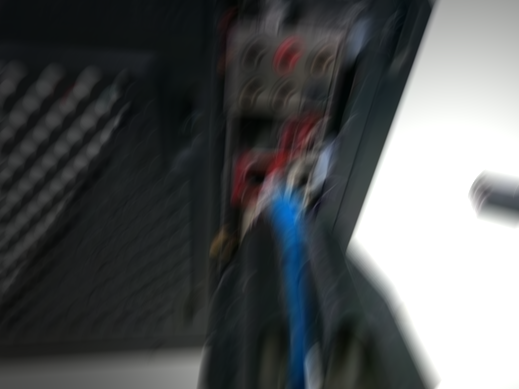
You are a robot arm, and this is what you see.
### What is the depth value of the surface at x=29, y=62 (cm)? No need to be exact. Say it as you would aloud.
ten centimetres

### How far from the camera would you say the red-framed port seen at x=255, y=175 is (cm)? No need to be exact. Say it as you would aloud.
thirteen centimetres

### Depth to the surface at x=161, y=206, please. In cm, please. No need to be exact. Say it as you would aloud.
thirteen centimetres

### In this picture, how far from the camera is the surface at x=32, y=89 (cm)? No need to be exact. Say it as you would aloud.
ten centimetres

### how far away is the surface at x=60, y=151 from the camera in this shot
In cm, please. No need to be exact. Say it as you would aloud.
eleven centimetres

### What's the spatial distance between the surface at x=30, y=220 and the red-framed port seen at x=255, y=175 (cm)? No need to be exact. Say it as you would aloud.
nine centimetres

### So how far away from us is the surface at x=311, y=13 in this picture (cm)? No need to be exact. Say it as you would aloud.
twelve centimetres

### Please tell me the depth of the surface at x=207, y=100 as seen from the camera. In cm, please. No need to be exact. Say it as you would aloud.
eleven centimetres

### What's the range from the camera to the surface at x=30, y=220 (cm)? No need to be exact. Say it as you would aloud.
thirteen centimetres

